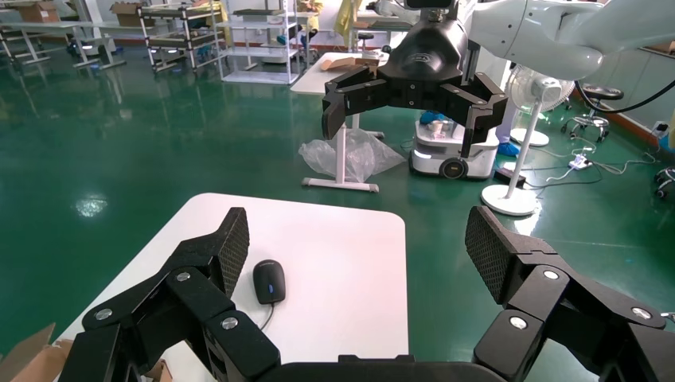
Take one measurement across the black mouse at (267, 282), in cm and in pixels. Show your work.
Real size: about 5.7 cm
Opposite edges: (253, 282), (284, 282)
Size in pixels = 284 - 253 = 31 px
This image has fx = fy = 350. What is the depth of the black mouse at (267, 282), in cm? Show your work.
Depth = focal length * real size / size in pixels = 350 * 5.7 / 31 = 64.4 cm
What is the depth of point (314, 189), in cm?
257.8
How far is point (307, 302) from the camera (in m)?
0.66
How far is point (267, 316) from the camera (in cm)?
62.9
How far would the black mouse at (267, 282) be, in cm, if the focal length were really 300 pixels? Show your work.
Depth = focal length * real size / size in pixels = 300 * 5.7 / 31 = 55.2 cm
